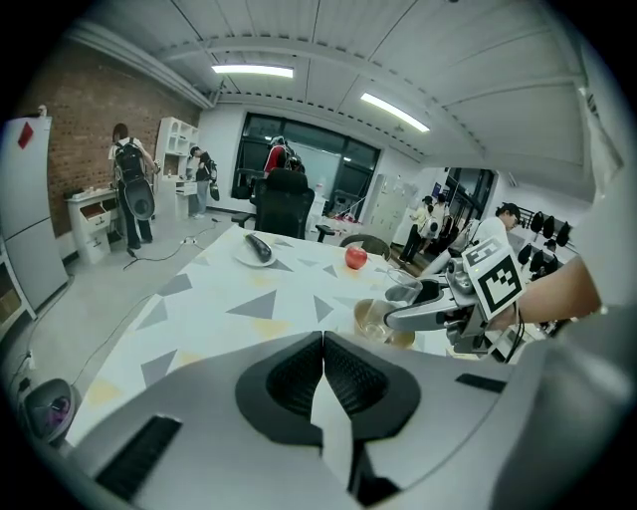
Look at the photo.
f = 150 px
[request] Looking at this photo, is the spot at 333,372 farther from the camera than the spot at 310,222? True or false?
[reply] false
[request] Looking at this photo, is the spot at 374,194 farther from the camera than the spot at 219,216? True or false?
[reply] true
[request] Looking at this photo, is the spot at 356,173 farther from the camera than the spot at 197,205? True or false?
[reply] true
[request] Can you tell how far the spot at 209,152 is from the camera in metres?
[reply] Estimated at 2.62 meters.
[request] So how far is the spot at 356,173 from the spot at 219,216 in metres?
[reply] Roughly 3.48 meters in a straight line.
[request] How far does the spot at 310,222 sit from the spot at 374,194 in metres?
[reply] Approximately 1.72 meters.
